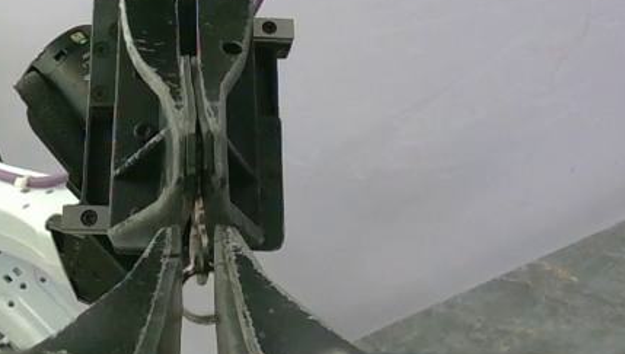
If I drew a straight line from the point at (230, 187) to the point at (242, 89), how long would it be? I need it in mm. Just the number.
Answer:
38
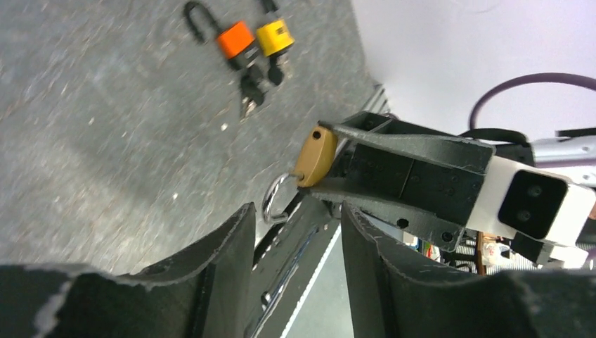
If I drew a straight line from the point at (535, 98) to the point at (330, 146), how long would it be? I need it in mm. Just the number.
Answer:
678
